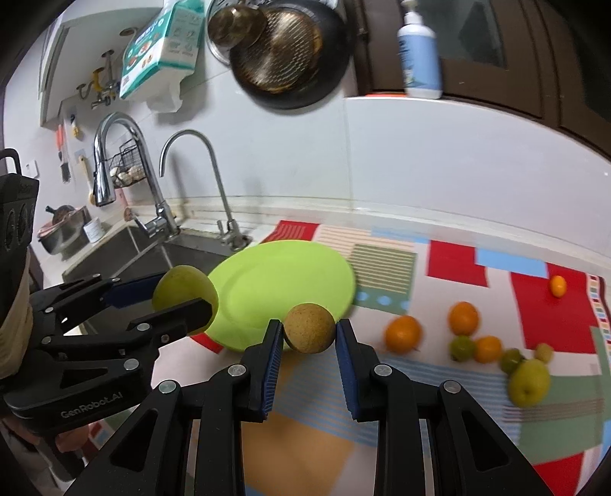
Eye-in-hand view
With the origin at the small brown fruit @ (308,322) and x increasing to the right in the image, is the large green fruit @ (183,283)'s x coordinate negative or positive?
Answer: Negative
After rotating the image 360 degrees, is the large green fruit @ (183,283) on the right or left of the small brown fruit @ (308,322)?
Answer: Left
